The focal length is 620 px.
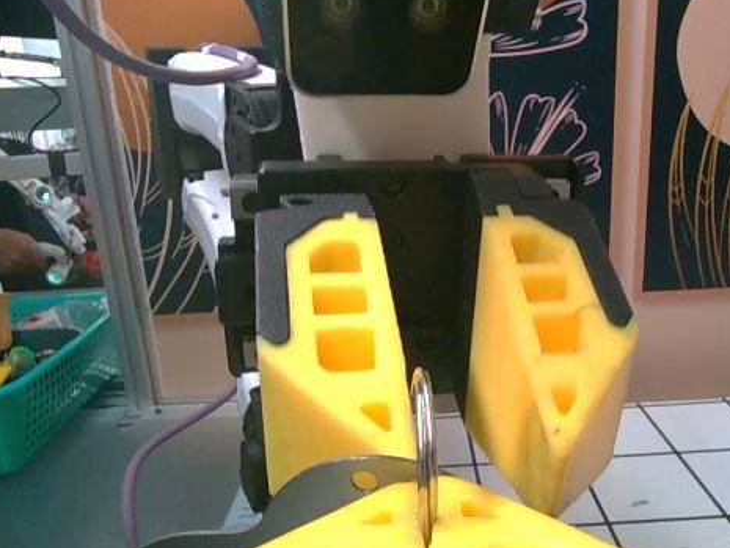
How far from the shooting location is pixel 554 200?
0.486 feet

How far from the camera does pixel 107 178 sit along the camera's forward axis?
71.6 cm

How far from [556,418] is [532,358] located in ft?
0.043

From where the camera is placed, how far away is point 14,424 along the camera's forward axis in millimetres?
633

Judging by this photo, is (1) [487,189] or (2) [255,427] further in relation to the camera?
(2) [255,427]

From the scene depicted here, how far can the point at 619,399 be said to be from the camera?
113 mm

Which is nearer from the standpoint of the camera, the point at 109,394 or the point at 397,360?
the point at 397,360

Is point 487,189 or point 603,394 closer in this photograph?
point 603,394

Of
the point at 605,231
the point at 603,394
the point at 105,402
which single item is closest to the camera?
the point at 603,394

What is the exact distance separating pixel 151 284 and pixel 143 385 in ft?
0.408

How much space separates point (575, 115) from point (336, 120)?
598mm

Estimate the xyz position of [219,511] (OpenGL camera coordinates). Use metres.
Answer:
(-0.131, -0.214, -0.565)

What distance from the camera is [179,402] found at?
78.6 cm

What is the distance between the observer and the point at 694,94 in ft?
2.215

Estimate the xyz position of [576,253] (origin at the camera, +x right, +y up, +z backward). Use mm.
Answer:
(46, 4, -133)

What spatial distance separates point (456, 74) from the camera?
5.79 inches

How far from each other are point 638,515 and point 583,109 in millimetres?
433

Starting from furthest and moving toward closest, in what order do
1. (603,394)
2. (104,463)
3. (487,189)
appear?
(104,463) > (487,189) > (603,394)

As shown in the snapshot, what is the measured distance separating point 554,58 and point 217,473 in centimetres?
56.6

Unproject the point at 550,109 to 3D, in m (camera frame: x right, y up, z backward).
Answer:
(0.209, 0.186, -0.688)

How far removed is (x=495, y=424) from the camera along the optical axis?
0.433 ft

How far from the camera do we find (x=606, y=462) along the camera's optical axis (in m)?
0.113

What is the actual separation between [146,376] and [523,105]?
0.550m
